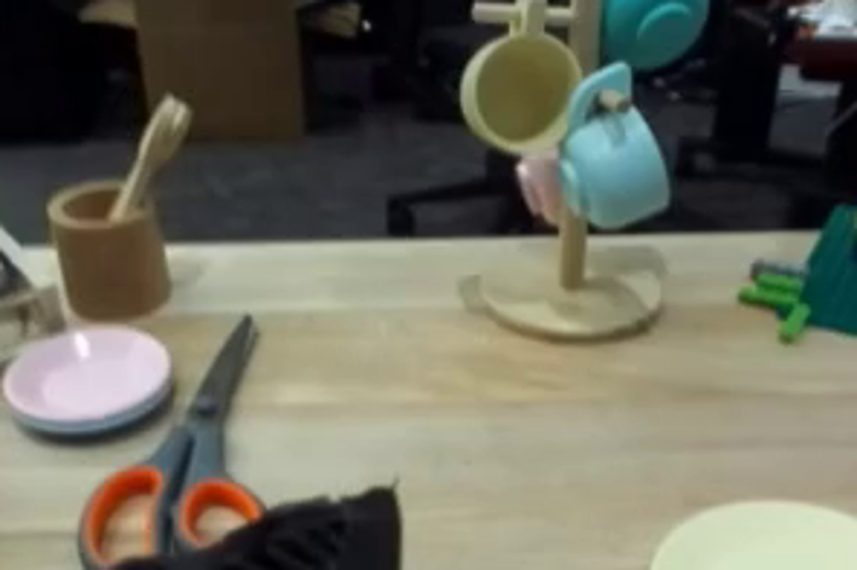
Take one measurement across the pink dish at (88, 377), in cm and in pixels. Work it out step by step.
True size ≈ 7.9 cm
Edges: (3, 389), (169, 361)
Size in the image = sqrt((169 - 3)^2 + (389 - 361)^2) = 168 px
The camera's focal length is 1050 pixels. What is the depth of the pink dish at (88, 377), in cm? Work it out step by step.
Depth = focal length * true size / size in the image = 1050 * 7.9 / 168 = 49.4 cm
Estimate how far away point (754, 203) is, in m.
2.685
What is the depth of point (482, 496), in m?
0.460
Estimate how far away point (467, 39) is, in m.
2.146
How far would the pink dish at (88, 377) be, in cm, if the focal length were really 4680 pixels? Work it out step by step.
Depth = focal length * true size / size in the image = 4680 * 7.9 / 168 = 220.1 cm
